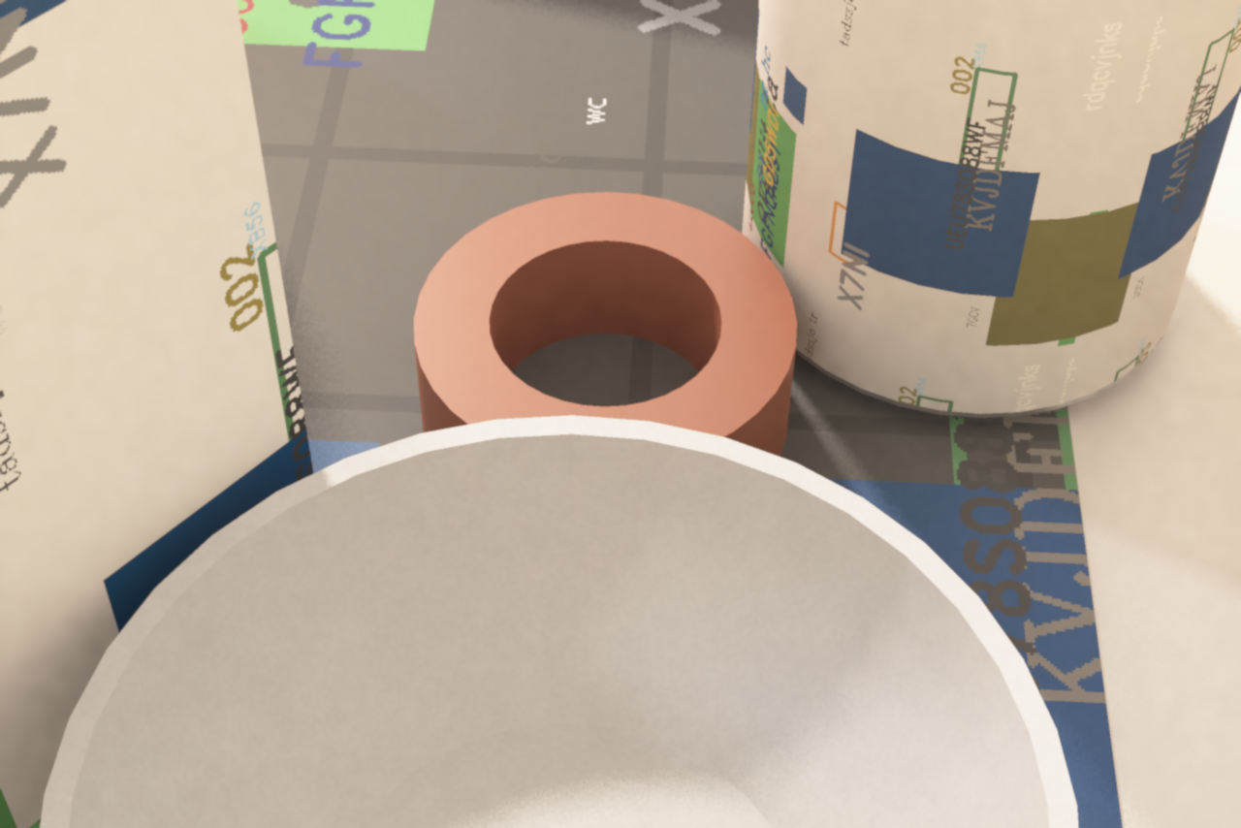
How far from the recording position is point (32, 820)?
0.242m

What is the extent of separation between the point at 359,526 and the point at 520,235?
0.062 metres

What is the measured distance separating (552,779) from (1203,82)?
0.117m

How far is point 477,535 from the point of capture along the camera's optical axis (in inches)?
9.73

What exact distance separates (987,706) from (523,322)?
0.324 feet

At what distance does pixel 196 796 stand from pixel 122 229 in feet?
0.220

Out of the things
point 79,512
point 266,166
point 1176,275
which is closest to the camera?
point 79,512

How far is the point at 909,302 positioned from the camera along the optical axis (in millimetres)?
270

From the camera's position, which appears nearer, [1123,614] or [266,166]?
[1123,614]

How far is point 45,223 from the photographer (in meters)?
0.193

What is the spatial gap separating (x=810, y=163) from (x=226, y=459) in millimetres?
87

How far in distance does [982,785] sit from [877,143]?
0.083 m

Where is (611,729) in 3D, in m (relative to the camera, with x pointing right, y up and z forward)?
(-0.001, -0.039, 0.249)

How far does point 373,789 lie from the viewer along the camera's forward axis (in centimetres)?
24.2

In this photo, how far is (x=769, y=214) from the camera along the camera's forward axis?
28.3cm

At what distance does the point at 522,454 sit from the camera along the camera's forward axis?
24.4 cm

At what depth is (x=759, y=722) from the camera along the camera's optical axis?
0.245 m

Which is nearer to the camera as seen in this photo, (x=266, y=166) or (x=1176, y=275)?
(x=1176, y=275)

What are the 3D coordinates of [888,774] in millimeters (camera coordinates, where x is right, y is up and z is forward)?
(31, -42, 233)

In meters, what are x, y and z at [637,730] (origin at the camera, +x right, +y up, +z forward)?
(0.002, -0.039, 0.249)

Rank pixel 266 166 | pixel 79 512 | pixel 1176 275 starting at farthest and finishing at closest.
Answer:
pixel 266 166, pixel 1176 275, pixel 79 512

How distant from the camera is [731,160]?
1.072ft
